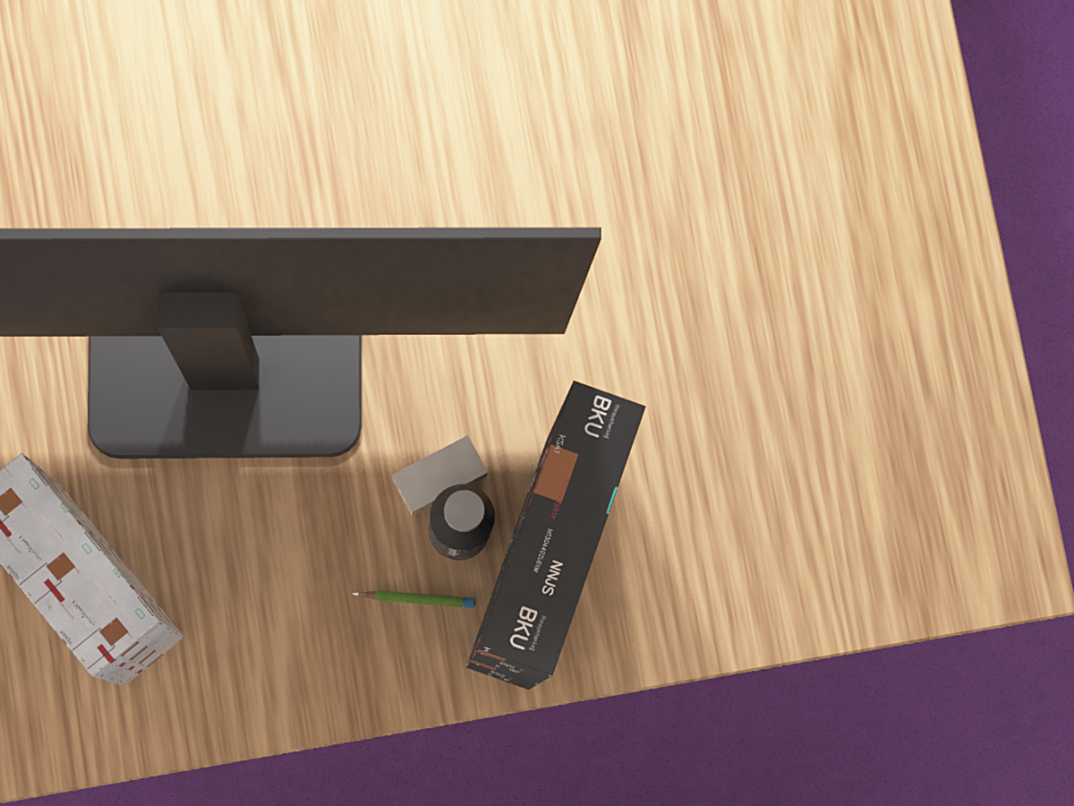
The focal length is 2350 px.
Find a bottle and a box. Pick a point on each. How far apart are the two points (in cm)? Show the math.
Bottle: at (461, 521), depth ≈ 175.6 cm
Box: at (78, 578), depth ≈ 167.4 cm
Difference across the image ≈ 27.3 cm
Depth difference = 175.6 - 167.4 = 8.2 cm
Straight-line distance = √(difference across the image² + depth difference²) = √(27.3² + 8.2²) = 28.5 cm
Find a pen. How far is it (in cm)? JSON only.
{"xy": [419, 598], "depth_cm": 188.1}
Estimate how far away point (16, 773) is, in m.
1.849
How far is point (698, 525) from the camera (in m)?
1.912
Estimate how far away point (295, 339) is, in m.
1.906
